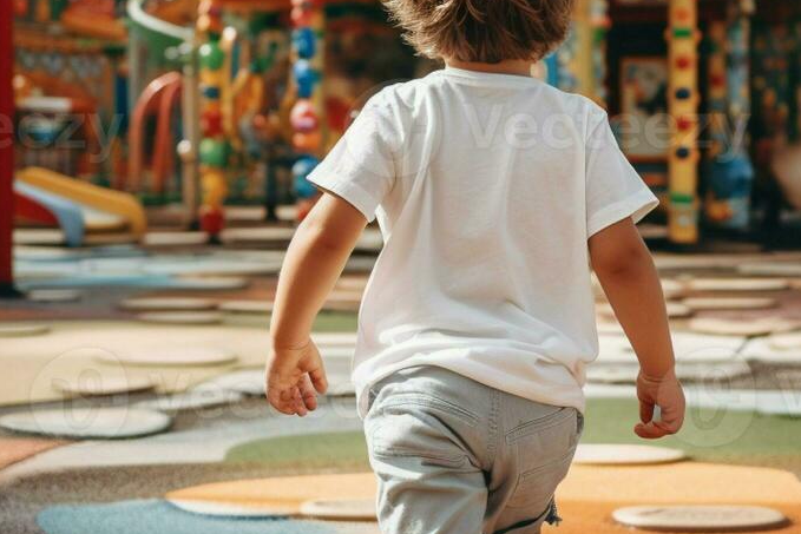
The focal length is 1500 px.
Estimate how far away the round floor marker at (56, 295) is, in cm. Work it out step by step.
Edge pixels: (26, 295), (80, 295)
Physical size parallel to the image plane ~ 29.2 cm
Size in the image = 80 - 26 = 54 px
Depth = focal length * physical size / size in the image = 1500 * 29.2 / 54 = 811.1 cm
